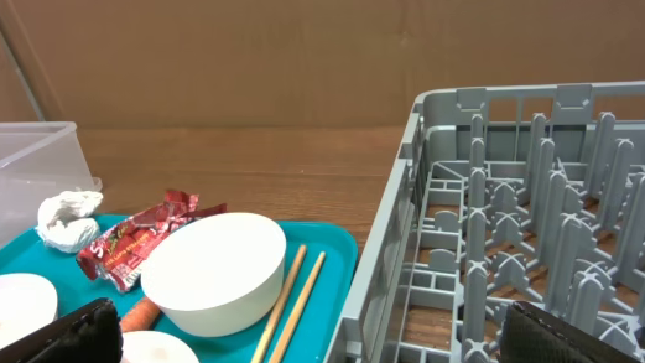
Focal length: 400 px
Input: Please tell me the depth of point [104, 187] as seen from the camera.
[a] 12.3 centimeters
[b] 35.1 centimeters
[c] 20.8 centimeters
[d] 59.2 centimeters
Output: [d] 59.2 centimeters
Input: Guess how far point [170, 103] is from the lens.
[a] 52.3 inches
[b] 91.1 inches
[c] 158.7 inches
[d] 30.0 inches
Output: [d] 30.0 inches
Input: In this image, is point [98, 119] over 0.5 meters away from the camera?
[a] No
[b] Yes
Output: [b] Yes
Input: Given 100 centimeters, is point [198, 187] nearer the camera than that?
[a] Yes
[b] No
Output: [a] Yes
